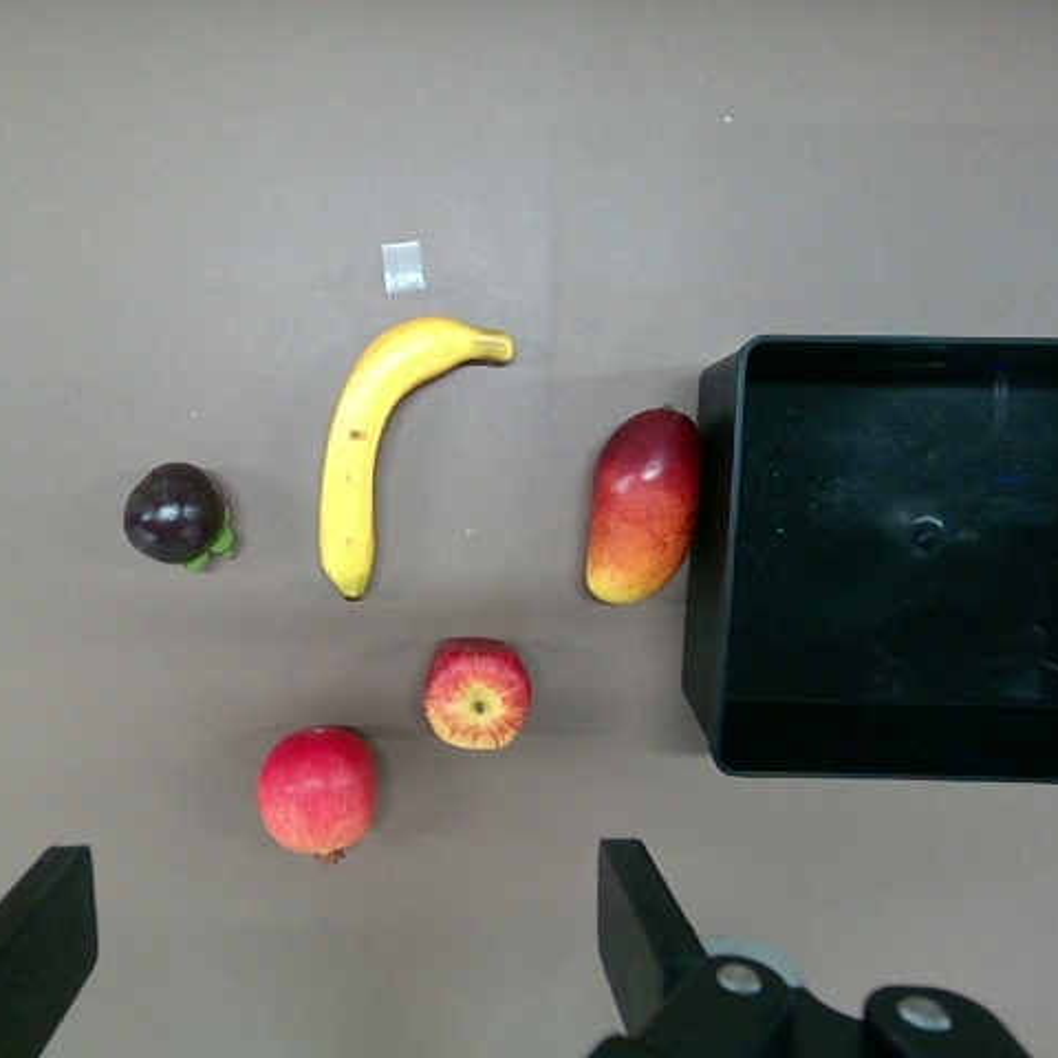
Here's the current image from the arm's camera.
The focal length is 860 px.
Question: The dark purple fruit at (175, 512) should sit in the middle of the final image. Trimming is not allowed, only adding canvas: which side, right or left?
Answer: left

Question: Shifting my gaze from the dark purple fruit at (175, 512) to the banana in this shot, do my eyes move right or left?
Answer: right

Question: If y coordinates were measured upward from the bottom edge of the photo, which of the banana or the dark purple fruit at (175, 512) would have the smaller y?
Answer: the dark purple fruit

Question: If a gradient fades the image to black at its bottom edge, which of the banana or the dark purple fruit at (175, 512) would be dimmed more?
Answer: the dark purple fruit

